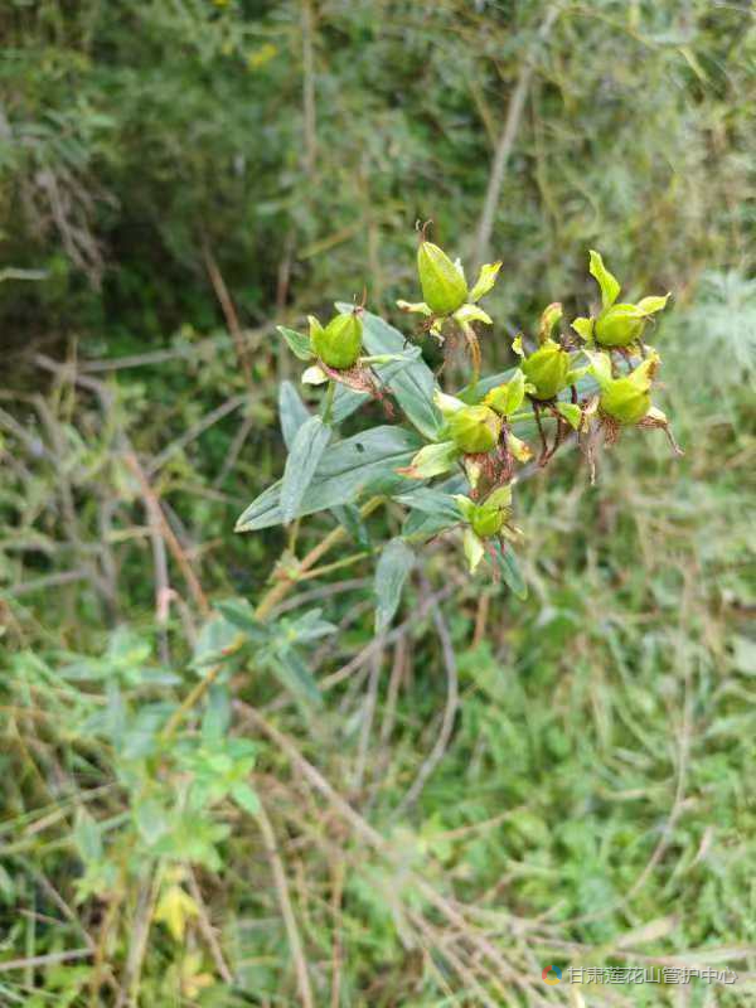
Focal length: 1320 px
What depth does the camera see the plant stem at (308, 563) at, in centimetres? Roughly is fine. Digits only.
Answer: 38
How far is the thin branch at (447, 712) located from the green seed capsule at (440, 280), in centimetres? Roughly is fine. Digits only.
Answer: 29
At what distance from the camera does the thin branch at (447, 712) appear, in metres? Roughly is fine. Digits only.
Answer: 0.57
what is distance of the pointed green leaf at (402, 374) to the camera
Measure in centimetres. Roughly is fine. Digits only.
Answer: 35
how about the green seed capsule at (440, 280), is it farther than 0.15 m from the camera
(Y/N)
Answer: Y
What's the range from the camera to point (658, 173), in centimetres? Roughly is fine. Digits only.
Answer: 59
